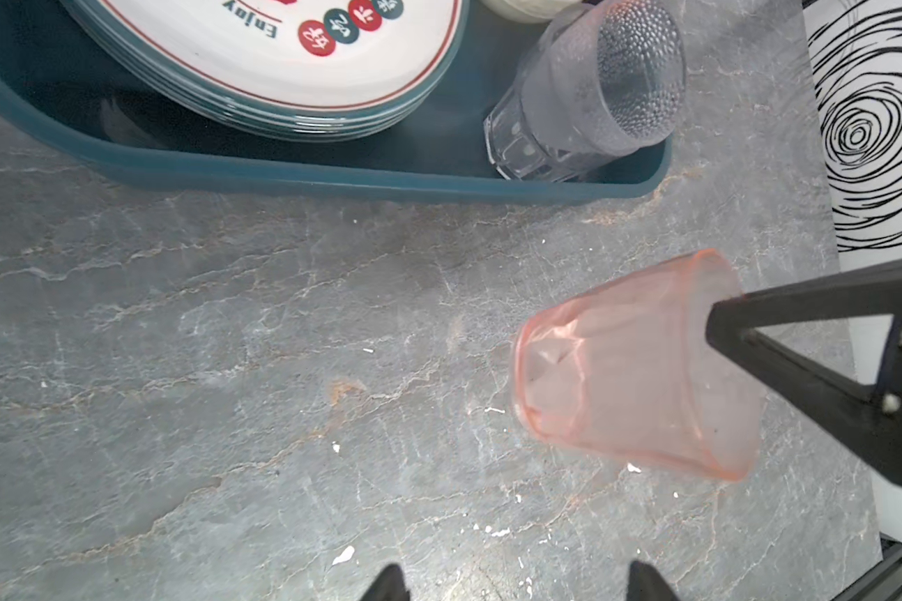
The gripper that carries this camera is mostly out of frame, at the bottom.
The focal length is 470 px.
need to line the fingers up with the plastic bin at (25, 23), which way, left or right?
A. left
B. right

A

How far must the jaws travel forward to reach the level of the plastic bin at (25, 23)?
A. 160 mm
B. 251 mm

A

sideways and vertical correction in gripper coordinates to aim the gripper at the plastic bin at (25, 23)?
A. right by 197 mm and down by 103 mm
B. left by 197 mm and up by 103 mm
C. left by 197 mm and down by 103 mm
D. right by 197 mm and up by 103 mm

B

